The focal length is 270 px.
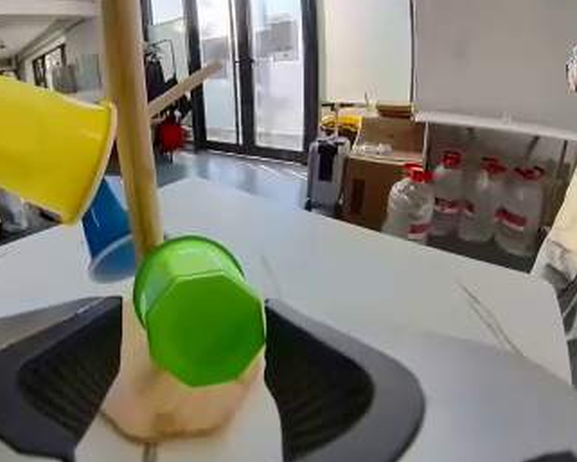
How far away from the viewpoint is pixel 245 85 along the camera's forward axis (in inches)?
108.73

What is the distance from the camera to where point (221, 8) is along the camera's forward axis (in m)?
2.355

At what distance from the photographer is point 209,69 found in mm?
155

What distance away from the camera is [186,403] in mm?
193

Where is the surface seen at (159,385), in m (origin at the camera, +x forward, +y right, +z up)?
(0.199, -0.094, -0.131)

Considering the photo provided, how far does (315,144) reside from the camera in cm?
178.2

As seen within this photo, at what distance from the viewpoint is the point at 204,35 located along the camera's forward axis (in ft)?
8.552

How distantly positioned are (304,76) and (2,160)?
2864 millimetres

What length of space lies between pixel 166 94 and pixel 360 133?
208.5cm

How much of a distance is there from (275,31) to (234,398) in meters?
3.048

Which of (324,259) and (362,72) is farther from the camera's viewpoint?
(362,72)

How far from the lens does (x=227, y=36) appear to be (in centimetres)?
252.7

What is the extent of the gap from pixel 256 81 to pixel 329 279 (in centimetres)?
293.6

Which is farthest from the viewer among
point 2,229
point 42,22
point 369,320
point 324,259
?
point 42,22

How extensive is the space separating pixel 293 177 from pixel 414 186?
143.6 centimetres

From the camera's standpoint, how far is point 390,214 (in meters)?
1.631

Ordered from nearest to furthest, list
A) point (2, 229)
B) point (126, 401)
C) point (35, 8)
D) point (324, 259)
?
point (126, 401) → point (324, 259) → point (2, 229) → point (35, 8)

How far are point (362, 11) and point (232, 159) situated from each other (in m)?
2.128

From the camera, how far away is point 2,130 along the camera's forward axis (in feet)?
0.204

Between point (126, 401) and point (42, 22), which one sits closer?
point (126, 401)

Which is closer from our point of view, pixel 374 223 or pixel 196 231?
pixel 196 231

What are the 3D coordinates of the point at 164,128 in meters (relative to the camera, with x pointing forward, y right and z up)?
(2.900, -1.478, 1.228)

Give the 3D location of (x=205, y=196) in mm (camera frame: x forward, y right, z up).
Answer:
(538, -166, 66)
